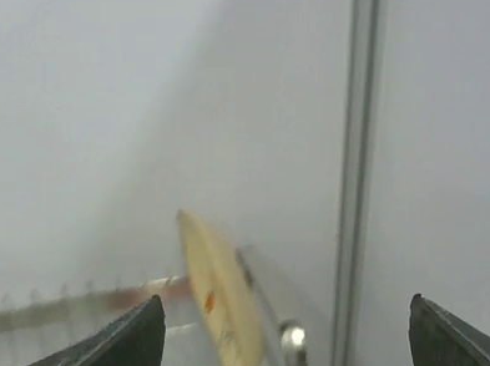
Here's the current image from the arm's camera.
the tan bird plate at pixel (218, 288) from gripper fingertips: 14.3 inches
